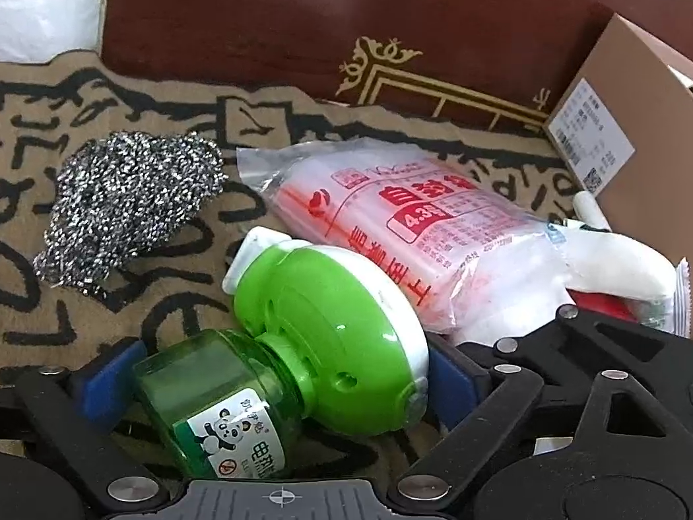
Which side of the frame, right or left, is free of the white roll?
left
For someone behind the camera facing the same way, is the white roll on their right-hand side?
yes
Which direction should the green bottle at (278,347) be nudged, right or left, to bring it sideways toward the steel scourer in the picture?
left
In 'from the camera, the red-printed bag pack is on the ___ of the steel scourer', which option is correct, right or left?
right
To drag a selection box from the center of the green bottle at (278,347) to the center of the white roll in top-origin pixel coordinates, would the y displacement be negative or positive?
negative
